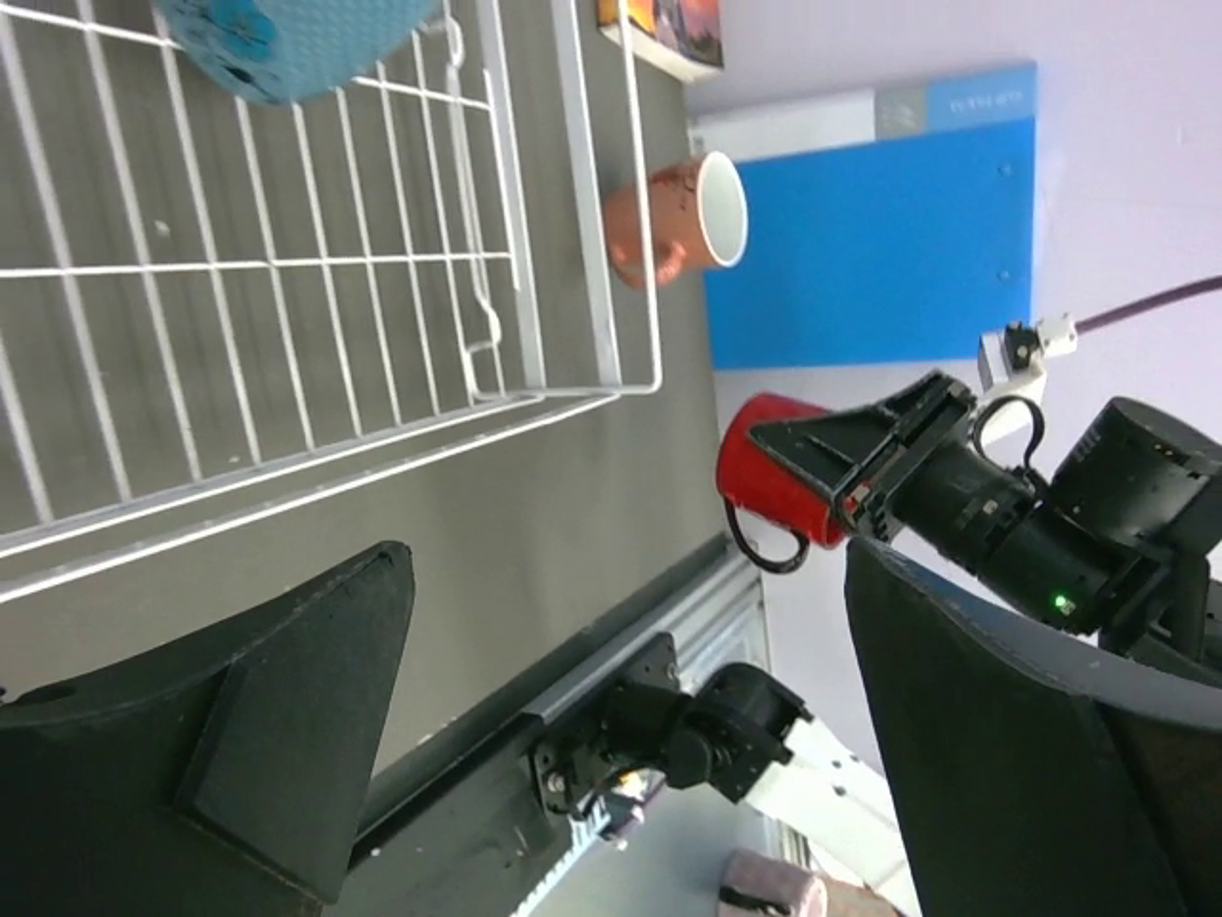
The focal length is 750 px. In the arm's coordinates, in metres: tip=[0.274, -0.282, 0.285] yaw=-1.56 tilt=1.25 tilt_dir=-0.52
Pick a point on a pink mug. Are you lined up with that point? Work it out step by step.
Pink mug: pixel (697, 201)
Spot straight below the gripper: (187, 543)
Gap right in the image ≈ 0.325 m
Gap up in the image ≈ 0.233 m
Image right, in the arm's axes = (cos(yaw), sin(yaw)) = (cos(-1.56), sin(-1.56)) = (0.011, -1.000)
Image up, in the arm's axes = (-sin(yaw), cos(yaw)) = (1.000, 0.011)
Move = gap right × image right + gap up × image up = 0.325 × (0.011, -1.000) + 0.233 × (1.000, 0.011) = (0.237, -0.322) m
Target = tip + move = (0.274, -0.282) + (0.237, -0.322) = (0.511, -0.604) m
Length of the move = √(0.237² + (-0.322)²) = 0.400 m
Lined up (within 0.02 m)? 0.400 ≥ 0.02, so no
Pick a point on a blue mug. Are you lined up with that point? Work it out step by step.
Blue mug: pixel (277, 52)
Spot straight below the gripper: (187, 543)
Gap right in the image ≈ 0.023 m
Gap up in the image ≈ 0.186 m
Image right, in the arm's axes = (cos(yaw), sin(yaw)) = (cos(-1.56), sin(-1.56)) = (0.011, -1.000)
Image up, in the arm's axes = (-sin(yaw), cos(yaw)) = (1.000, 0.011)
Move = gap right × image right + gap up × image up = 0.023 × (0.011, -1.000) + 0.186 × (1.000, 0.011) = (0.186, -0.021) m
Target = tip + move = (0.274, -0.282) + (0.186, -0.021) = (0.460, -0.303) m
Length of the move = √(0.186² + (-0.021)²) = 0.187 m
Lined up (within 0.02 m)? 0.187 ≥ 0.02, so no
